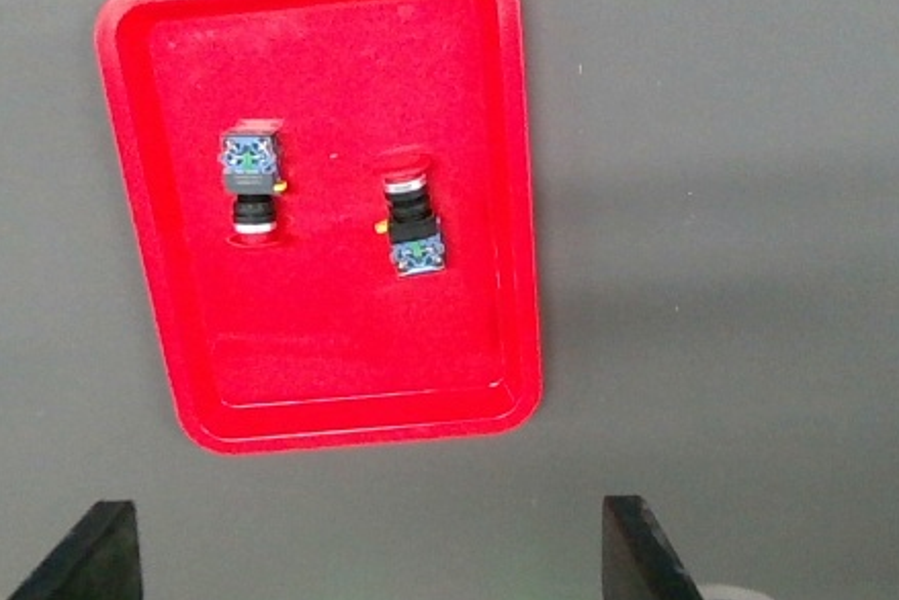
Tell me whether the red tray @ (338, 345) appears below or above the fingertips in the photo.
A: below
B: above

B

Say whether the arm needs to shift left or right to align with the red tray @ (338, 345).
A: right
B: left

B

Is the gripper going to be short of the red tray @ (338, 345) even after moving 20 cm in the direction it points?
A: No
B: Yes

B

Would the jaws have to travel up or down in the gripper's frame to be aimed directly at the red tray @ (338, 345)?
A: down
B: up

A

